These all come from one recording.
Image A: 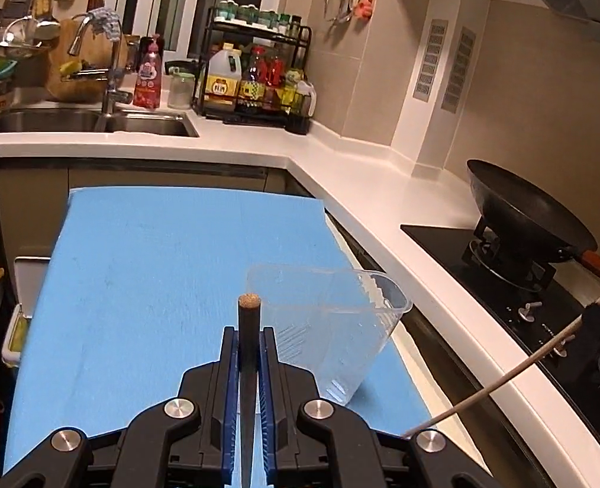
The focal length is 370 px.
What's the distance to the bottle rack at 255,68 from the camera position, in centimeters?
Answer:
About 123.5 centimeters.
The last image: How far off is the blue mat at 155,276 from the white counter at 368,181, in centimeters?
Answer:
About 67.8 centimeters.
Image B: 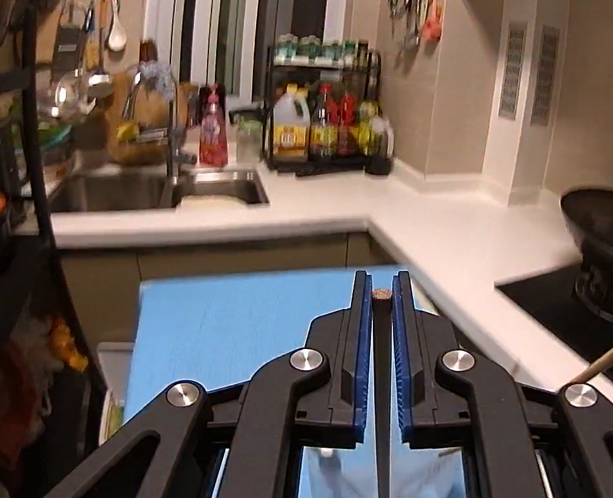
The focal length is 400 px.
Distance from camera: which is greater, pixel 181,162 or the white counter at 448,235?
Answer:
Pixel 181,162.
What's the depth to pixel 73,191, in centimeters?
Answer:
About 114.2 centimeters.
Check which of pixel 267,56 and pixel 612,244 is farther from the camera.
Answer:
Pixel 267,56.
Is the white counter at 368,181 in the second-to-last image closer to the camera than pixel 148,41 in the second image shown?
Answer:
Yes.
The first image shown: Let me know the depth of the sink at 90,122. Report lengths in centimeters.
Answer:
About 102.3 centimeters.
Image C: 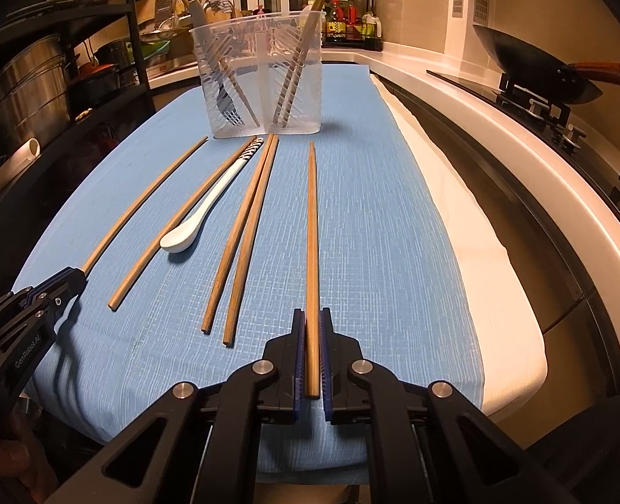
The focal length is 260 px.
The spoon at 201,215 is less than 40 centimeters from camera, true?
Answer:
Yes.
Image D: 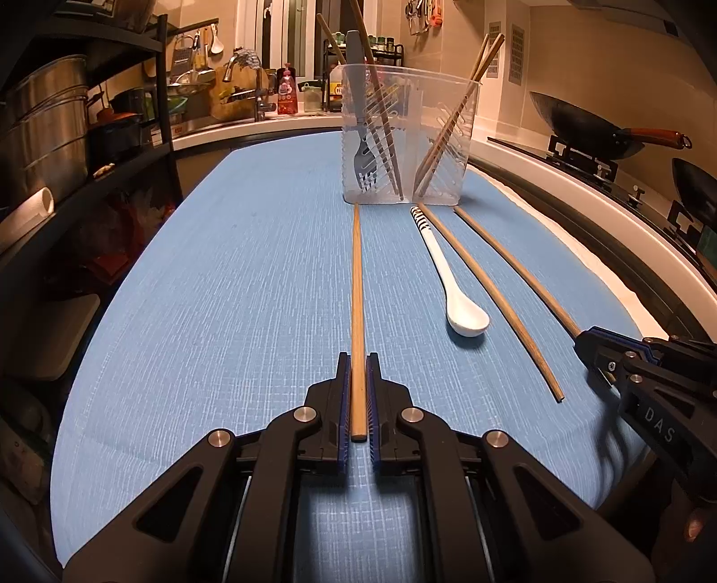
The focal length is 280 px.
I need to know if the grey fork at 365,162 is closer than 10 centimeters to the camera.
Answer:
No.
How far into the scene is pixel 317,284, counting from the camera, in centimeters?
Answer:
About 18.2 centimeters.
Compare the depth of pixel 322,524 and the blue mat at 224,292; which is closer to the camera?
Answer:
Pixel 322,524.
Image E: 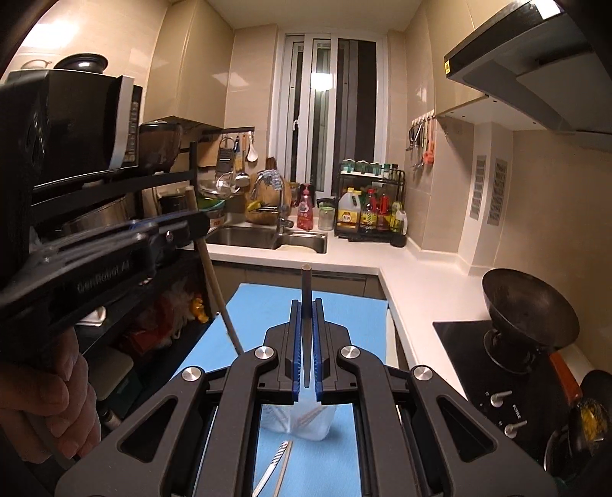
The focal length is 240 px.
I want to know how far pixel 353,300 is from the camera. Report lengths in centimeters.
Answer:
About 77.4 centimeters.
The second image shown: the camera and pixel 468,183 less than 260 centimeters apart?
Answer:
Yes.
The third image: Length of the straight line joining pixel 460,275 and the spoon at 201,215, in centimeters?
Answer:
About 18.8 centimeters.
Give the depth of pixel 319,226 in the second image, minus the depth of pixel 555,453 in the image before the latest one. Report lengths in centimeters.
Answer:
89.8 centimeters.
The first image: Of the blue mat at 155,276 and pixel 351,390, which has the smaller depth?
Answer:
Pixel 351,390.
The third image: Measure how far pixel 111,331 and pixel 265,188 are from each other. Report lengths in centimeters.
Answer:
About 16.3 centimeters.
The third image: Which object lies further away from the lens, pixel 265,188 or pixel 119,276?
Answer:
Pixel 265,188.
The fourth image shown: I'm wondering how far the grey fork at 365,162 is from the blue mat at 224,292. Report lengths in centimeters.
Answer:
About 19.6 centimeters.
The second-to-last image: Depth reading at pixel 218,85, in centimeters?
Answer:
About 93.9 centimeters.
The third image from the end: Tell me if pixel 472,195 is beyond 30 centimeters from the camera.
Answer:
No.
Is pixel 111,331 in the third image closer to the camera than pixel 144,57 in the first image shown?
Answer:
Yes.
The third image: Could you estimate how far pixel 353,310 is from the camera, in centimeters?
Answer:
About 13.4 centimeters.
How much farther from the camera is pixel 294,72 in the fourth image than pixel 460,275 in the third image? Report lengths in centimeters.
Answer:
91.5 centimeters.
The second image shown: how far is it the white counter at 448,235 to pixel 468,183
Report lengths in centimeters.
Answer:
About 36.2 centimeters.
